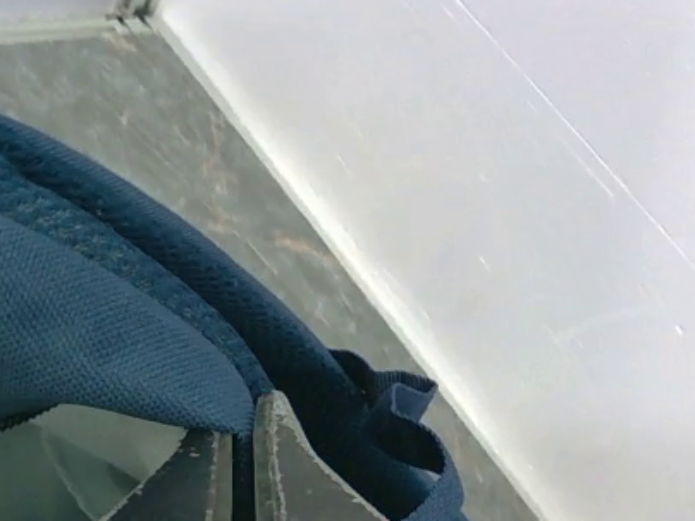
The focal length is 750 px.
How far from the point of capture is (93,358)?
0.11 metres

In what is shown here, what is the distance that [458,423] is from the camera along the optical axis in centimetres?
69.9

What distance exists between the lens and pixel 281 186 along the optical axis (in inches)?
29.87

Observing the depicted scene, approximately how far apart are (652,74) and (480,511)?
0.37 m

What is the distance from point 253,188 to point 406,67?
0.18m

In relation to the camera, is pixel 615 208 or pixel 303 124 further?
pixel 303 124

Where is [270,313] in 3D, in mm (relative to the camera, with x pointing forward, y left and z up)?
(178, 19, -13)

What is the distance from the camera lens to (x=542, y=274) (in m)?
0.66

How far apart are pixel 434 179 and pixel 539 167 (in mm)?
97

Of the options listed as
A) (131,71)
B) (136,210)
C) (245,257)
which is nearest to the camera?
(136,210)

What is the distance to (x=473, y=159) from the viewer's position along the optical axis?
671mm

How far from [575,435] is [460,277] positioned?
17.3cm

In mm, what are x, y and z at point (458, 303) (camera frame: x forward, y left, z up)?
(712, -101, -41)

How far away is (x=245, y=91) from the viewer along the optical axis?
799 millimetres

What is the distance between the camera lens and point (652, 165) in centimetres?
59.1

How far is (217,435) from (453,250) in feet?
1.98

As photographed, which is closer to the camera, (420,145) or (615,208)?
(615,208)

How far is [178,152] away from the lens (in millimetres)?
700

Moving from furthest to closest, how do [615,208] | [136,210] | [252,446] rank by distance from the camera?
1. [615,208]
2. [136,210]
3. [252,446]

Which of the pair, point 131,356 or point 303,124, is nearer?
point 131,356

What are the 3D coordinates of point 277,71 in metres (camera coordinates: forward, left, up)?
(0.768, 0.073, 0.191)

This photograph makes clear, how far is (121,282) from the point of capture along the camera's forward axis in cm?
12.2

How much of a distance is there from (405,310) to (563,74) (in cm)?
25.5
